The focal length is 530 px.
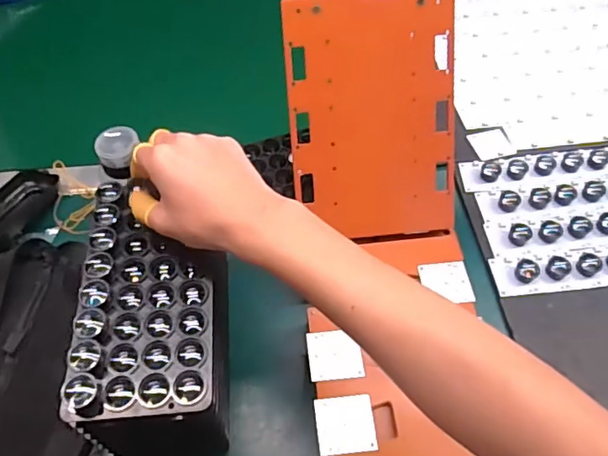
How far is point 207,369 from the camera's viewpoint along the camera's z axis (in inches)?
14.87

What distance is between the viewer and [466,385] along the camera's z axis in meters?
0.294

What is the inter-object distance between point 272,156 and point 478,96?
304mm

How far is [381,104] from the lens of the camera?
1.638ft

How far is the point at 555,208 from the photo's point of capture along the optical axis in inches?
23.65

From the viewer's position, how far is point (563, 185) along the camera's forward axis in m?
0.611

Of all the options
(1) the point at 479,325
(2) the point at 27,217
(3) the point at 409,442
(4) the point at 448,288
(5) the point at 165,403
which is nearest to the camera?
(1) the point at 479,325

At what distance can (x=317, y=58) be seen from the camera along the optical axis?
1.572 ft

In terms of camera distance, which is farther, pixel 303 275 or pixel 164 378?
pixel 164 378

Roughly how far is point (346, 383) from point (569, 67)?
1.829 feet

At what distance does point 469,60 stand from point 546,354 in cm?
42.2

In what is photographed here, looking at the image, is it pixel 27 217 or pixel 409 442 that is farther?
pixel 27 217

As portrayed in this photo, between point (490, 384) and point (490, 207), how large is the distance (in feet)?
1.174

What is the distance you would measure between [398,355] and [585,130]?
0.508 meters

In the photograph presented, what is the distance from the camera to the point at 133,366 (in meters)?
0.376

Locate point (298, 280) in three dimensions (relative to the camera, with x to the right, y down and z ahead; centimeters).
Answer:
(-0.3, 3.3, 33.5)

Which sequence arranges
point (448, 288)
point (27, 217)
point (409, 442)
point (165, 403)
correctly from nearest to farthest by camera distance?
1. point (165, 403)
2. point (409, 442)
3. point (448, 288)
4. point (27, 217)

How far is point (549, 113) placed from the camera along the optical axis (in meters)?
0.689

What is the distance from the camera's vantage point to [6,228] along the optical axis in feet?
1.875

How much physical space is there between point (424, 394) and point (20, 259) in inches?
16.20

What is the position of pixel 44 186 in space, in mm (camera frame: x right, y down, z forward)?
(-305, -49, 611)

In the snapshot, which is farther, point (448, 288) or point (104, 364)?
point (448, 288)

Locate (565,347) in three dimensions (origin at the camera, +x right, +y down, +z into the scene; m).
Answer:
(0.255, 0.115, 0.530)
